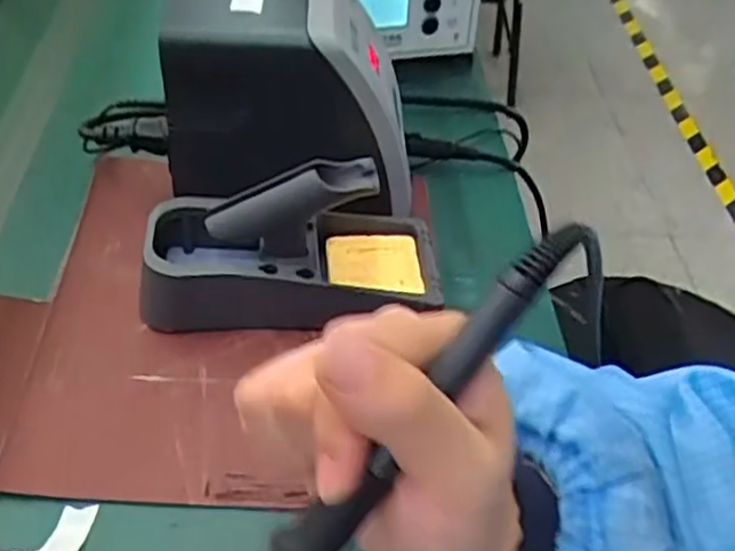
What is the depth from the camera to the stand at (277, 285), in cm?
44.2
